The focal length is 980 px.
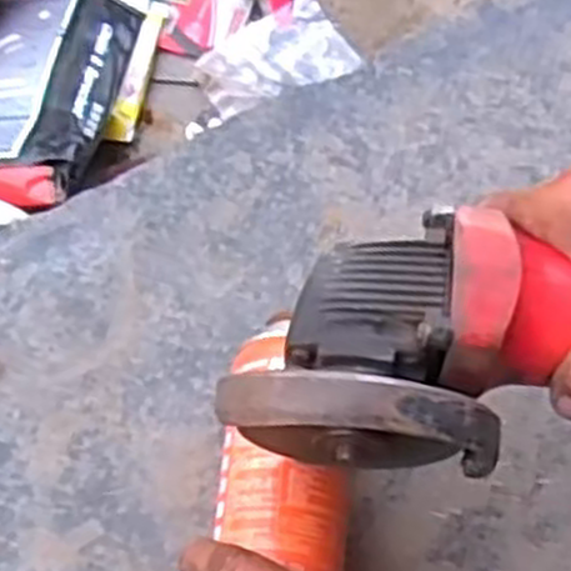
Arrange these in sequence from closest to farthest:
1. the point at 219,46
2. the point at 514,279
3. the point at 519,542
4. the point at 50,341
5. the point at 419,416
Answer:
the point at 419,416 < the point at 514,279 < the point at 519,542 < the point at 50,341 < the point at 219,46

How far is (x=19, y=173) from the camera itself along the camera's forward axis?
648 mm

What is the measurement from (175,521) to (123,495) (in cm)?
3.0

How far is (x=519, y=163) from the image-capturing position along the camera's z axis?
23.34 inches

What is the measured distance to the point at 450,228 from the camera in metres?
0.402

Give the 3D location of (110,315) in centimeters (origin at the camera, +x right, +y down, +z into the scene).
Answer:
(-9.6, 1.7, 53.2)

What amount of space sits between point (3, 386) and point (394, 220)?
0.779 ft

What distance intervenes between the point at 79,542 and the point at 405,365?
192 millimetres

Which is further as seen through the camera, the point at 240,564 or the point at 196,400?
the point at 196,400

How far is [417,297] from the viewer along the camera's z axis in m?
0.390

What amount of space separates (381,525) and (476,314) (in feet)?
0.474

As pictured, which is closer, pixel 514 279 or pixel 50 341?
pixel 514 279

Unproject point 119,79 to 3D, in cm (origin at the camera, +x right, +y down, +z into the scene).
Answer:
(-12.3, -15.1, 73.4)

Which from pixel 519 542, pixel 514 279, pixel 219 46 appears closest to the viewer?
pixel 514 279

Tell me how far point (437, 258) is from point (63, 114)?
0.372 m

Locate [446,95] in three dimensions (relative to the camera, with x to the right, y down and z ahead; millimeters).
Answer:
(98, -115, 617)

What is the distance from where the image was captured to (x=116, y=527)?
471 mm

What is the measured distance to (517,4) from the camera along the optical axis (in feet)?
2.173

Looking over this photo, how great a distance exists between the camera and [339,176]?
22.95 inches

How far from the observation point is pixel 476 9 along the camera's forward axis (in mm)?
656

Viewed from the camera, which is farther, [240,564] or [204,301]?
[204,301]

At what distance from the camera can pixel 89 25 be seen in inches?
29.40

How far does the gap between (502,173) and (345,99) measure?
10.6 cm
